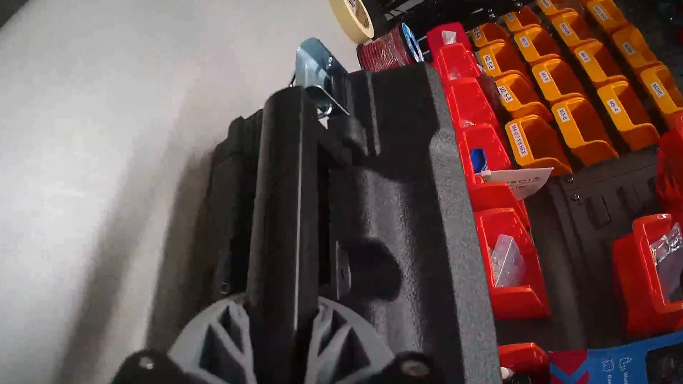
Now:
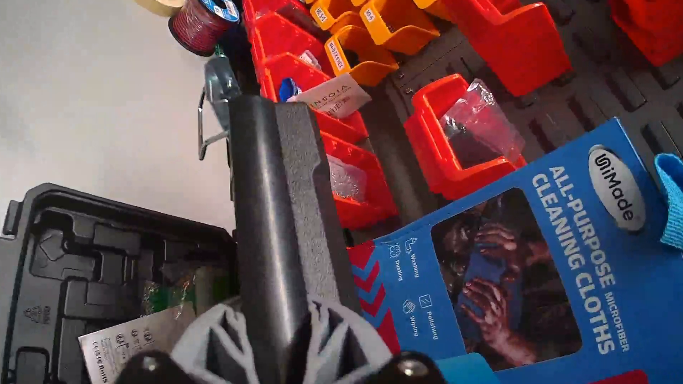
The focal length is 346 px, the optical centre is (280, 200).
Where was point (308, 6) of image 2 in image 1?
[485, 78]
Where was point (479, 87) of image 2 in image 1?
[676, 230]
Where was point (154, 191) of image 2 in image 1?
hidden
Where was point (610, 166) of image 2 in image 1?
out of view
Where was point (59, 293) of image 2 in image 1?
hidden
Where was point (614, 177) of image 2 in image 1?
out of view
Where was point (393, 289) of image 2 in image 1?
out of view
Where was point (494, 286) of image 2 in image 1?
out of view
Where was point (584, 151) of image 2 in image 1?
out of view
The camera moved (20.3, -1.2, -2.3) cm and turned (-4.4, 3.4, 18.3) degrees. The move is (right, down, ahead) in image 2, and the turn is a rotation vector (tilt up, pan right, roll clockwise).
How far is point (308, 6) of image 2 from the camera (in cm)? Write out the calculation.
Same point in image 1: (485, 78)
Lens distortion: too large to triangulate
Depth ≈ 64.0 cm
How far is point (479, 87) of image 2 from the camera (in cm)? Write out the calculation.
Same point in image 1: (676, 230)
Lens distortion: too large to triangulate
Depth ≈ 32.0 cm
